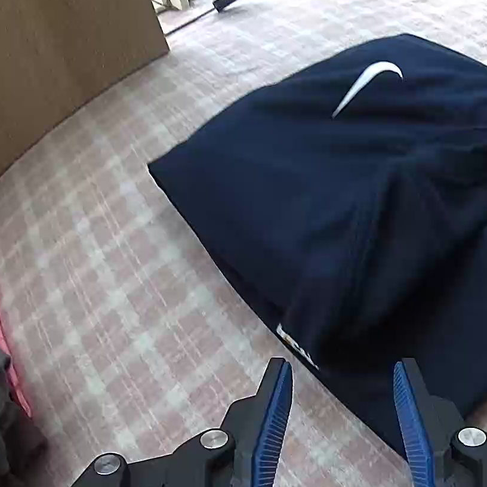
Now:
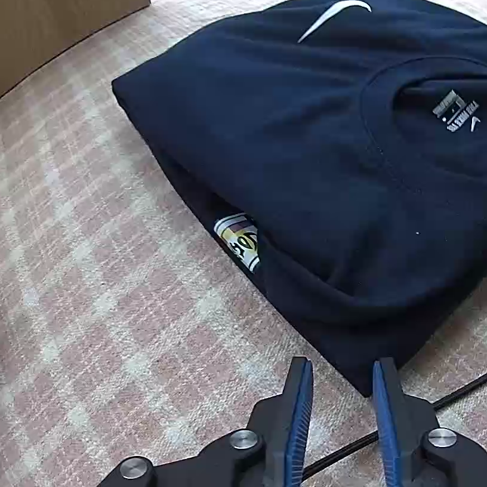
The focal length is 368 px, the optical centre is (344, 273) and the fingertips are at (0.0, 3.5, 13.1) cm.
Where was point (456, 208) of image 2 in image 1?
out of view
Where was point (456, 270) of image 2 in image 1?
out of view
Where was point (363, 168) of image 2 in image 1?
[404, 261]
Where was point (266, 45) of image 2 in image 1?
[302, 123]
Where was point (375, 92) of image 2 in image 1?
[411, 175]
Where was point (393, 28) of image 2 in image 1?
[422, 98]
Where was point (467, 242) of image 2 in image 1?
out of view
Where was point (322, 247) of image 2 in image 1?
[367, 339]
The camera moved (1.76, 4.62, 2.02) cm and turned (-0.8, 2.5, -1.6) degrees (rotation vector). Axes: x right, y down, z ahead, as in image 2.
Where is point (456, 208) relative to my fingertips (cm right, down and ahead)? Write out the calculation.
Same point in image 1: out of view, so can't triangulate
Depth ≈ 16.7 cm
Right of the camera ≈ 5.3 cm
Down from the camera ≈ -3.1 cm
Offset = (right, down, depth) − fingertips = (5.3, -3.1, 16.7) − (0.0, 3.5, 13.1) = (5.3, -6.6, 3.6) cm
Would closing now pinch that exact spot? no
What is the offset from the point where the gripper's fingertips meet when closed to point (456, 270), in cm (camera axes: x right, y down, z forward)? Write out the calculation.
Same point in image 1: out of view, so can't triangulate
Depth ≈ 15.4 cm
Right of the camera = (x − centre x) × depth / focal length = (456 − 344) × 15.4 / 368 = 4.7 cm
Down from the camera = (y − centre y) × depth / focal length = (270 − 273) × 15.4 / 368 = -0.1 cm
Offset = (right, down, depth) − fingertips = (4.7, -0.1, 15.4) − (0.0, 3.5, 13.1) = (4.7, -3.6, 2.3) cm
Would closing now pinch that exact spot? no
